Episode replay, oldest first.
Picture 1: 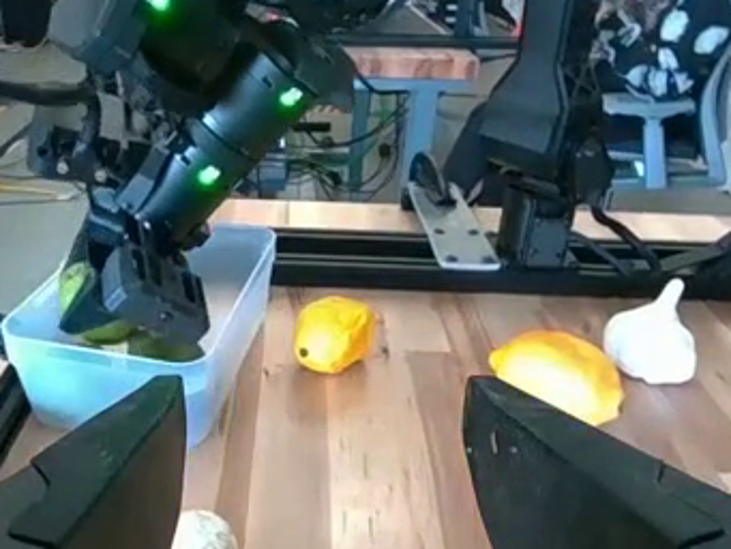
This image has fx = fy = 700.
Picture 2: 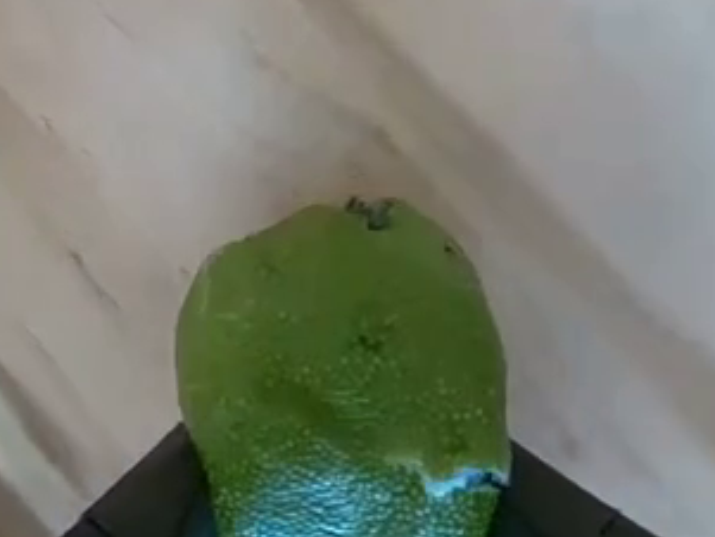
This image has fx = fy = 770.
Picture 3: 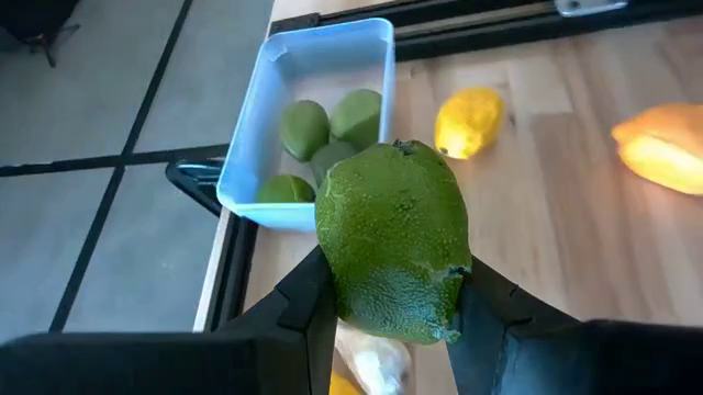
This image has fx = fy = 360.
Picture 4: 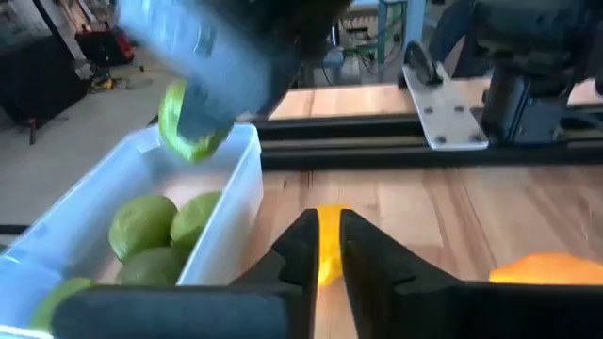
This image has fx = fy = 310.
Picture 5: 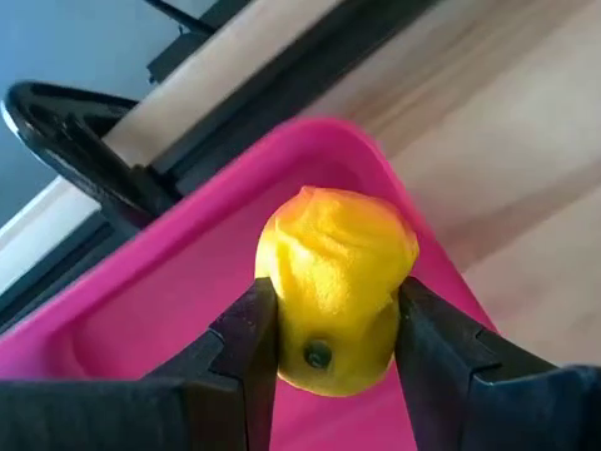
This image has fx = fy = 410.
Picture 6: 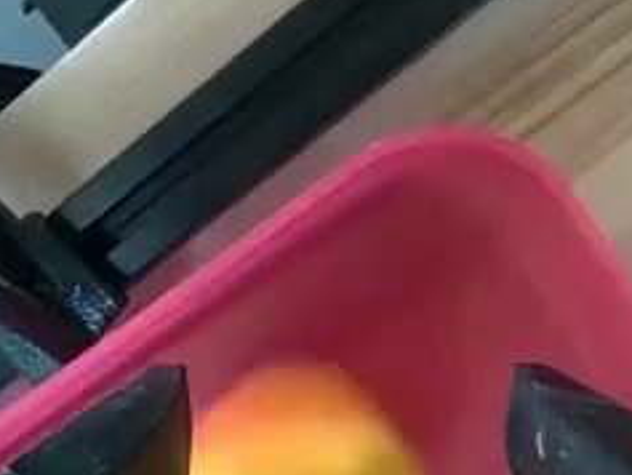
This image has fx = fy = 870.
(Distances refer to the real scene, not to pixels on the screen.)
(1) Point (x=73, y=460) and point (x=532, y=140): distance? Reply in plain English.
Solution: About 0.120m apart.
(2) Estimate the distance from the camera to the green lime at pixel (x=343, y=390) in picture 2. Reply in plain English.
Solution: Looks like 0.082m.
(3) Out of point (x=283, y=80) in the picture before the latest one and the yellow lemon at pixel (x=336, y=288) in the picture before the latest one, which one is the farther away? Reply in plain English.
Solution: Point (x=283, y=80) in the picture before the latest one is the farther one.
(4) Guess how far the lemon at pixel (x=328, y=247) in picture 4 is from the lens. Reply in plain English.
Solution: Estimated at 0.190m.
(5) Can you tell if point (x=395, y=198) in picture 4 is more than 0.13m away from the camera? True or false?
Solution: true
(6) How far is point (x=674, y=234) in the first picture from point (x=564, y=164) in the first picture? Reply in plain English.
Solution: Looks like 0.240m.
